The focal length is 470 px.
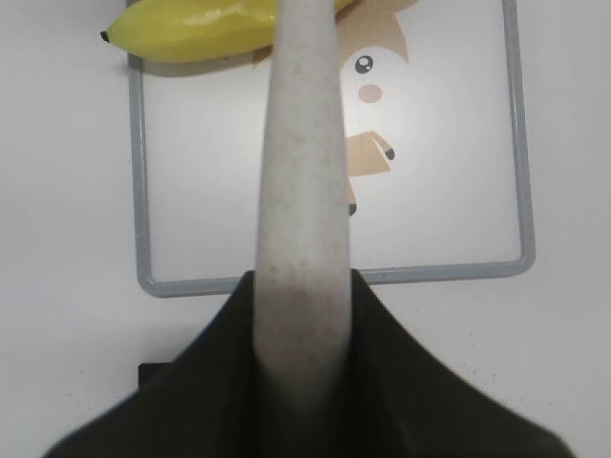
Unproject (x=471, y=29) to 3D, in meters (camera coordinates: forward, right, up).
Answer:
(0.266, 0.092, 0.103)

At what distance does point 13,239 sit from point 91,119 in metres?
0.08

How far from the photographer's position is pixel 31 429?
26.1cm

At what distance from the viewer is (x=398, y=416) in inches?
2.44

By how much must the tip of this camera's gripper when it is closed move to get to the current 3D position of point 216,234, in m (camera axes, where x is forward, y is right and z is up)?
(0.139, -0.049, 0.013)

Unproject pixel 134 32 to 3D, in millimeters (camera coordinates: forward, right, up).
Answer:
(233, -85, 88)

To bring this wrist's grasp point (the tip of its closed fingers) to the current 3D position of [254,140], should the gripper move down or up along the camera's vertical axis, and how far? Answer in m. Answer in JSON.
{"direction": "up", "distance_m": 0.065}

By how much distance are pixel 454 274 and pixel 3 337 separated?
25.3cm

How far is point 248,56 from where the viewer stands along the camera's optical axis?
0.26 m

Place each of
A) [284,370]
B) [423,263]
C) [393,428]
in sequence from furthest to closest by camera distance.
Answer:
1. [423,263]
2. [284,370]
3. [393,428]

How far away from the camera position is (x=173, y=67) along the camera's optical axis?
0.26 meters

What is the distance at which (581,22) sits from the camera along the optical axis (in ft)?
0.89

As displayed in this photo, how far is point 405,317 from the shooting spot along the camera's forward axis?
0.27 meters

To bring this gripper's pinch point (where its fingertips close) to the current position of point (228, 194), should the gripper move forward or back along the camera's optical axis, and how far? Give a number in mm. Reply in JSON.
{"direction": "forward", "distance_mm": 140}

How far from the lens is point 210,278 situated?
259 mm

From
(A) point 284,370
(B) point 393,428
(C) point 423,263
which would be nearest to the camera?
(B) point 393,428

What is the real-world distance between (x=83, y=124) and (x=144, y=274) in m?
0.09

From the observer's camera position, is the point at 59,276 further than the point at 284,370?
Yes

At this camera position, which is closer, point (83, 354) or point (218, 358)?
point (218, 358)

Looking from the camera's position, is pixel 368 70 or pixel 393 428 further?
pixel 368 70

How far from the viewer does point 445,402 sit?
0.07m

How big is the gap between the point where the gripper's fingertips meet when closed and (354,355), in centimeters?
3.4

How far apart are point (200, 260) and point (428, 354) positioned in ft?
0.64

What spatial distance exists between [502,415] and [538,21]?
269 mm

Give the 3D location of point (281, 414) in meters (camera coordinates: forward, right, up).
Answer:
(0.083, -0.005, -0.036)

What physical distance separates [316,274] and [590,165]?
244 millimetres

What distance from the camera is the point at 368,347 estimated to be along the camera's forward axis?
0.08 meters
